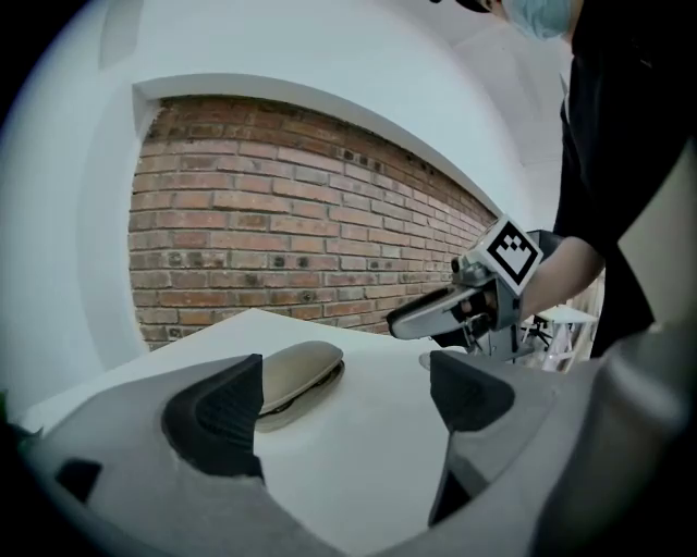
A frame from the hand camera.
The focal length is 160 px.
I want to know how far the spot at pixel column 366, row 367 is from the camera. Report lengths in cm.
27.4 centimetres.
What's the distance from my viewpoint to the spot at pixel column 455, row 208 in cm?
It's roughly 91.3 centimetres from the lens.
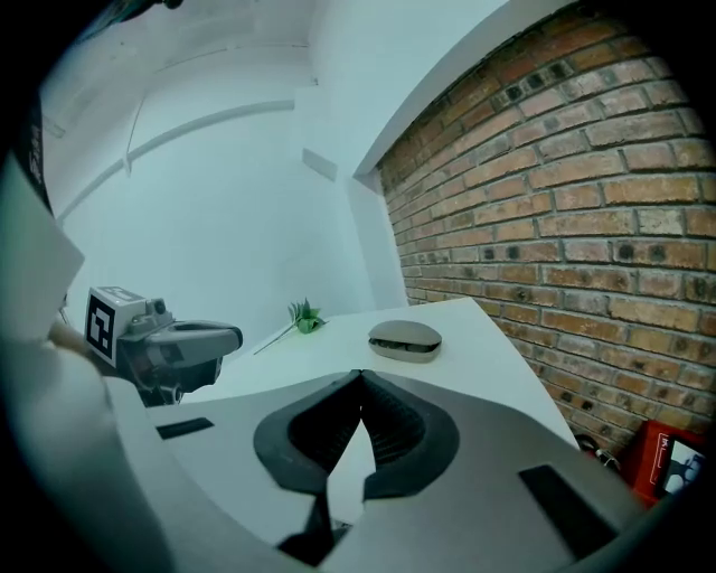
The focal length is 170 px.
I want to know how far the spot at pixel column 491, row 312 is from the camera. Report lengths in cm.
47.3 centimetres.
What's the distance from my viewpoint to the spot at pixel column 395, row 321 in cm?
It's roughly 36.7 centimetres from the lens.
